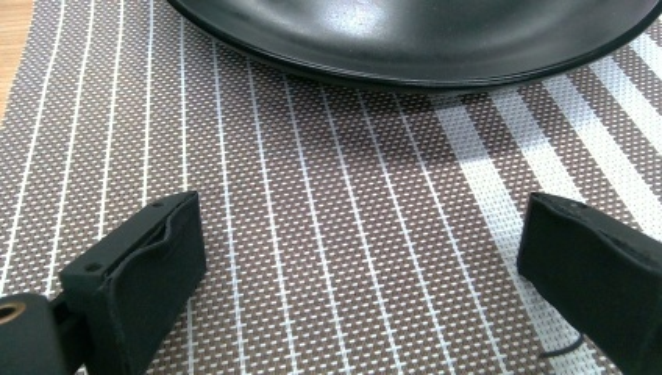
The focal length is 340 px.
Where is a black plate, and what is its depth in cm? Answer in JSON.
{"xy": [409, 44], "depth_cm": 13.0}
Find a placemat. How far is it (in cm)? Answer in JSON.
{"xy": [364, 186], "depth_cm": 10.9}
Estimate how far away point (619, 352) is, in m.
0.061
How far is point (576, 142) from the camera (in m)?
0.116
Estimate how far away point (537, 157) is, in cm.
11.3
